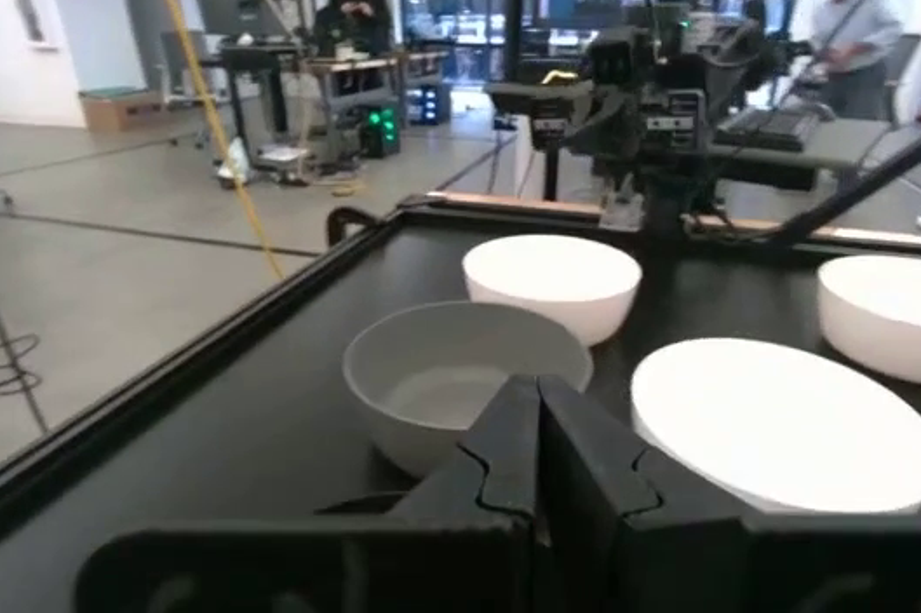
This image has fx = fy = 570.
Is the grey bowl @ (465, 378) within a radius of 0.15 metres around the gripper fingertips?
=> no
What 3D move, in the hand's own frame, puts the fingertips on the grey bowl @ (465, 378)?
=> left by 0.027 metres, down by 0.154 metres, forward by 0.308 metres
